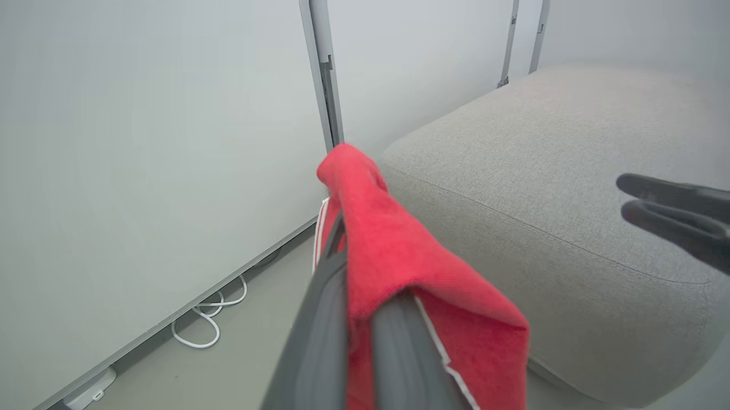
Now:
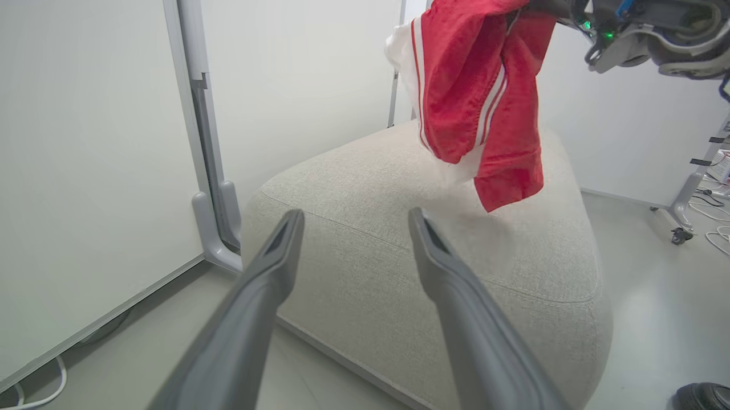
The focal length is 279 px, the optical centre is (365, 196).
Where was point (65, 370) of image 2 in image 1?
[245, 283]
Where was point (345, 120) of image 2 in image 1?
[454, 79]
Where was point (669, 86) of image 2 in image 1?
out of view
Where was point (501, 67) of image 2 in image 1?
moved
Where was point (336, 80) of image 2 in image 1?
[446, 38]
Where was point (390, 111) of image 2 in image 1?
[504, 64]
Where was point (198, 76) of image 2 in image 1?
[325, 59]
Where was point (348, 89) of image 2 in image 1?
[457, 46]
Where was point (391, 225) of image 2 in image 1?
[501, 196]
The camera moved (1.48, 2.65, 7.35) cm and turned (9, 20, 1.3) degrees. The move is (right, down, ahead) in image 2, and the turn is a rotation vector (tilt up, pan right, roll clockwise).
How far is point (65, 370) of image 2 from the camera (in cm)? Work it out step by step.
In image 1: (245, 283)
Lens distortion: too large to triangulate
Depth ≈ 48.5 cm
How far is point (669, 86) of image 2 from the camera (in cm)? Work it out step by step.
In image 1: out of view, so can't triangulate
Depth ≈ 100.0 cm
